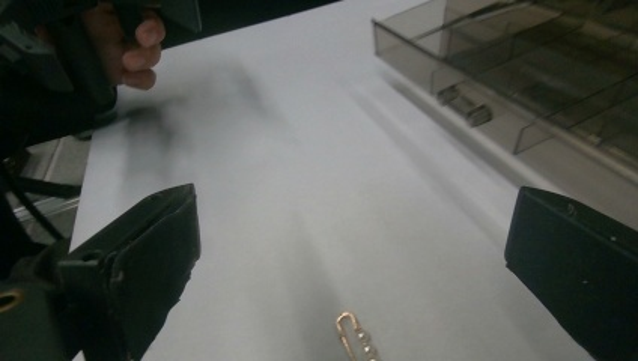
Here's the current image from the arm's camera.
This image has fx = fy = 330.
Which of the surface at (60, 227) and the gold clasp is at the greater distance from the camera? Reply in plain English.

My answer is the surface at (60, 227).

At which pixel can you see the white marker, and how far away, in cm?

I don't see the white marker anywhere in the frame.

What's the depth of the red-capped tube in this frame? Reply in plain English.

I can't answer that: there isn't a red-capped tube in the photo.

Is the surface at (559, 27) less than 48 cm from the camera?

yep

